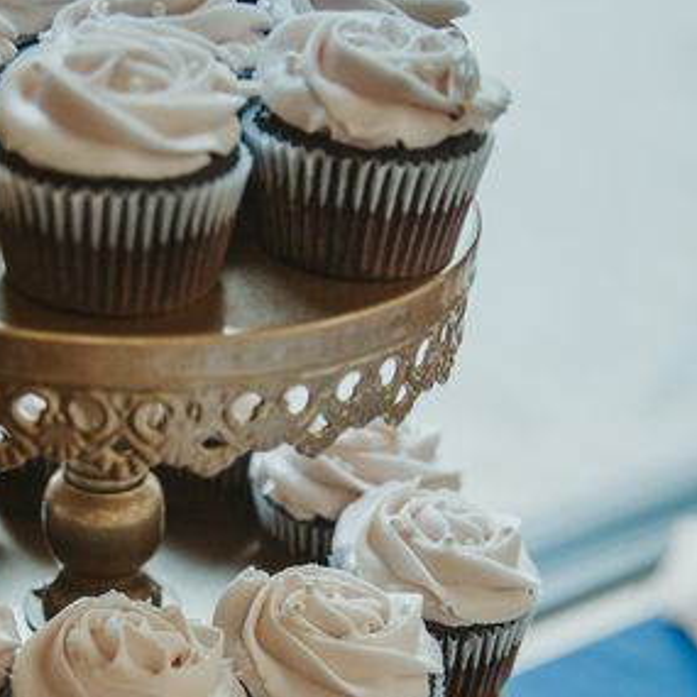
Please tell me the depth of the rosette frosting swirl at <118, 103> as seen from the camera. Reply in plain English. 67.3 cm or so.
